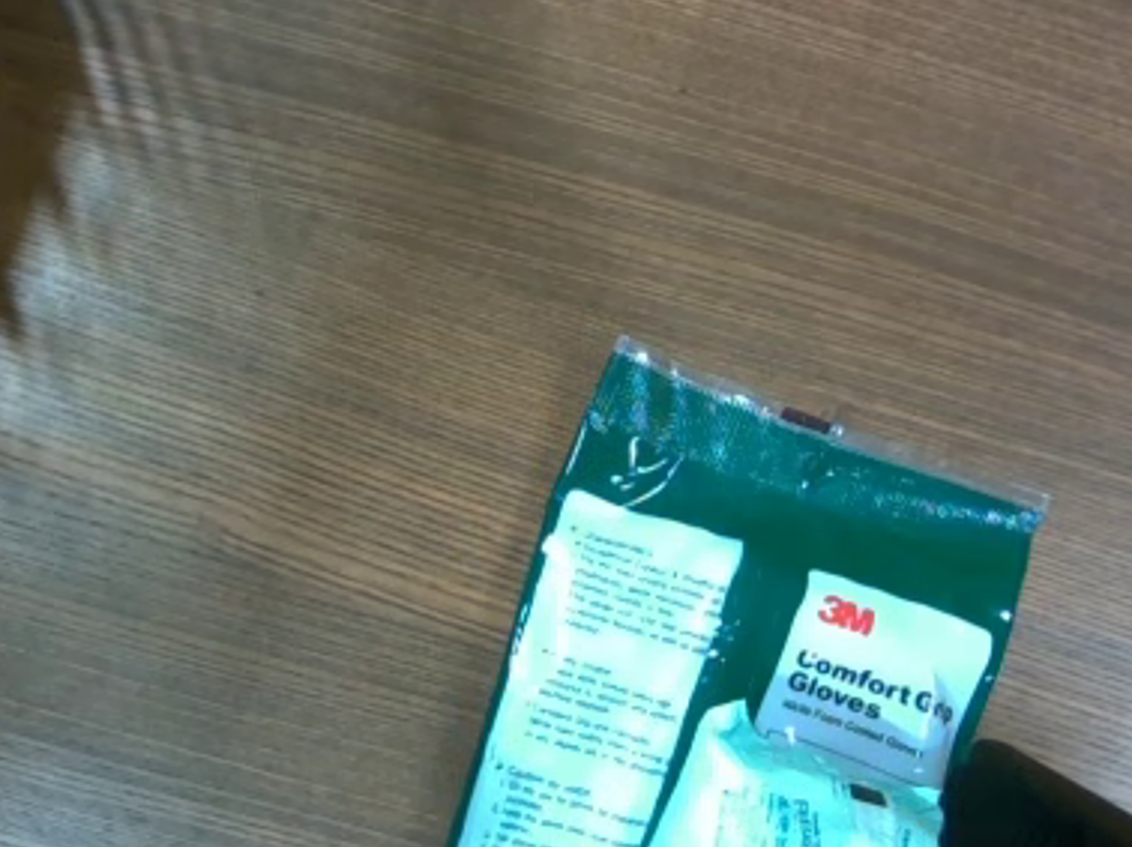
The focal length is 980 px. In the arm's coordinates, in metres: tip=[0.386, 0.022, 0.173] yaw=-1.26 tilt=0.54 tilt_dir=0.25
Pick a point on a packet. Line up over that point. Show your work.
Packet: at (768, 612)
Where the gripper would land: (412, 632)
Error right in the picture ≈ 0.099 m
Error up in the picture ≈ 0.007 m
Picture right, in the arm's axes = (cos(yaw), sin(yaw)) = (cos(-1.26), sin(-1.26)) = (0.306, -0.952)
Picture up, in the arm's axes = (-sin(yaw), cos(yaw)) = (0.952, 0.306)
Move = error right × picture right + error up × picture up = 0.099 × (0.306, -0.952) + 0.007 × (0.952, 0.306) = (0.037, -0.092) m
Goal = tip + move = (0.386, 0.022) + (0.037, -0.092) = (0.423, -0.070) m
Length of the move = √(0.037² + (-0.092)²) = 0.099 m
Lined up already (within 0.02 m)? 0.099 ≥ 0.02, so no
